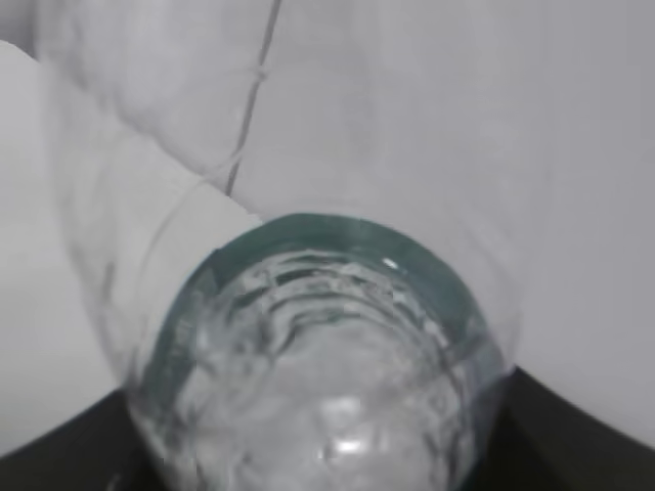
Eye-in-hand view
**Question:** Estimate the distance from the camera to the spot at <613, 57>.
**Answer:** 0.290 metres.

**Question:** Estimate the distance from the camera to the spot at <87, 362>.
**Answer:** 0.273 metres.

**Question:** Estimate the distance from the camera to the spot at <460, 429>.
**Answer:** 0.091 metres.

**Question:** Estimate the distance from the camera to the spot at <34, 350>.
**Answer:** 0.271 metres.

**Question:** Estimate the distance from the camera to the spot at <77, 402>.
**Answer:** 0.253 metres.

**Question:** Estimate the distance from the camera to the spot at <574, 292>.
**Answer:** 0.330 metres.

**Question:** What's the camera's distance to the spot at <614, 249>?
**Answer:** 0.310 metres.

